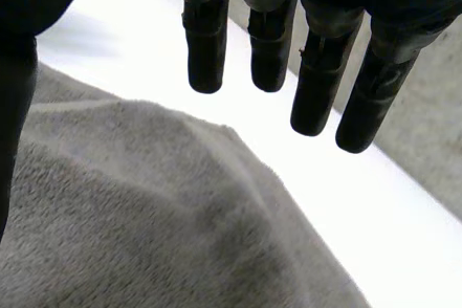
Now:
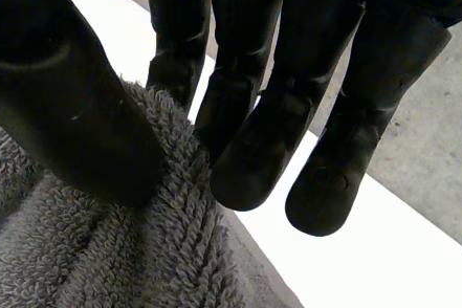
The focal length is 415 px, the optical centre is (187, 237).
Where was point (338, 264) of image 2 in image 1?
[404, 286]
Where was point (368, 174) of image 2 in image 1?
[426, 191]
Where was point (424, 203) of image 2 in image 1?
out of view
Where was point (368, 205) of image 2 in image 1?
[429, 225]
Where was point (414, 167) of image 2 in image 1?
out of view
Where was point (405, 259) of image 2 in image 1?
out of view
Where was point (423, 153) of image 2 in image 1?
out of view
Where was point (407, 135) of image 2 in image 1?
out of view
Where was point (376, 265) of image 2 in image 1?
[442, 291]
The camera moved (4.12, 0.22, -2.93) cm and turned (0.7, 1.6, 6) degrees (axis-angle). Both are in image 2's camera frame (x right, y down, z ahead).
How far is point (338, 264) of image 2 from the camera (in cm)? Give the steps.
Same point in image 1: (404, 286)
Lens distortion: small
Without the rotation = (404, 286) rotated by (-0.7, -1.6, -6) degrees = (394, 268)
Disparity in x = 394 - 338 = 56 px
Pixels from centre = 394 - 187 = 207 px
Depth = (focal length * move right - pixels from centre * move ahead) / disparity = (415 * 4.12 - 207 * (-2.93)) / 56 = (1709.8 - (-606.51)) / 56 = 2316.31 / 56 = 41.4 cm
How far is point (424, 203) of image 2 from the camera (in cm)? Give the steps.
Same point in image 1: out of view, so can't triangulate
Estimated depth ≈ 57.6 cm
